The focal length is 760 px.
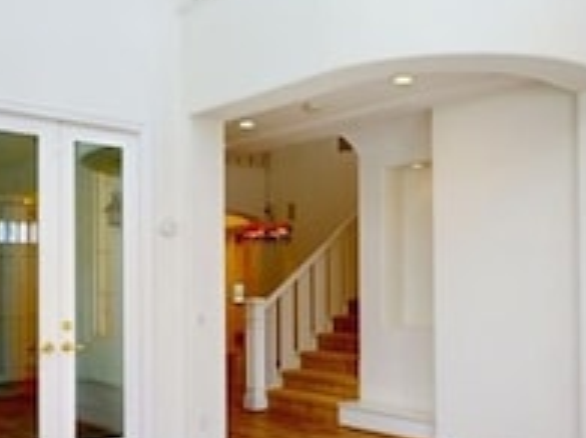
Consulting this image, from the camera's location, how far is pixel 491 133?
612cm

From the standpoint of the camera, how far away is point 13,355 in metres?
5.08

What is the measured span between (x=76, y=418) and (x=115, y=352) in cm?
55

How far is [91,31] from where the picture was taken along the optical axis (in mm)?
5518

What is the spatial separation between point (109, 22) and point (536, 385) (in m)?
4.13

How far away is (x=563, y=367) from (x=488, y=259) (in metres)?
1.03

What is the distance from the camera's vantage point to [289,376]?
850 cm

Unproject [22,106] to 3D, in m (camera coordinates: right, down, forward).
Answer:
(-1.79, -0.73, 5.11)

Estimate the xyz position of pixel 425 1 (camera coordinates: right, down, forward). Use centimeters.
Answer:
(76, -124, 451)

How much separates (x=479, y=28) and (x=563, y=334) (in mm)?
2378

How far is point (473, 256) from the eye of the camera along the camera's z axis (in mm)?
6181

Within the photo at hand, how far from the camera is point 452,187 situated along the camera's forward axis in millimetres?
6361

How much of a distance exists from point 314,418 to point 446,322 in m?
2.12

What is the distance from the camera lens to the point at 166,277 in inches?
228

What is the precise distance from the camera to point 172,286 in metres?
5.80

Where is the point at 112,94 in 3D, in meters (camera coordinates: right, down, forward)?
(-1.30, -0.88, 5.59)

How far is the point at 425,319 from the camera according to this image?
7.33 meters

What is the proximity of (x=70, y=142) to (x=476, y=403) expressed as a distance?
372 cm
